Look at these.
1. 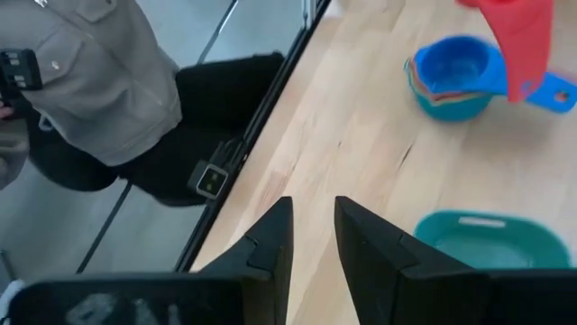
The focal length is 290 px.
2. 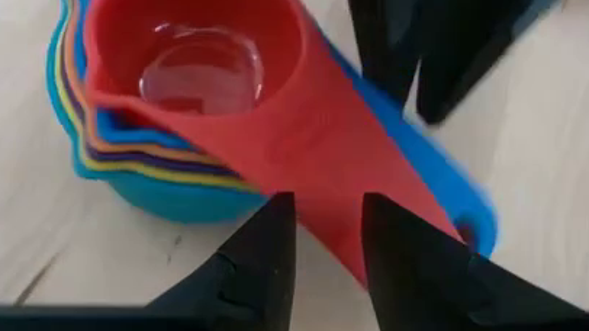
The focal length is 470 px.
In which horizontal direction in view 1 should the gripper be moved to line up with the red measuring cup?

right

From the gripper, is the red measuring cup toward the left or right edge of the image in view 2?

left

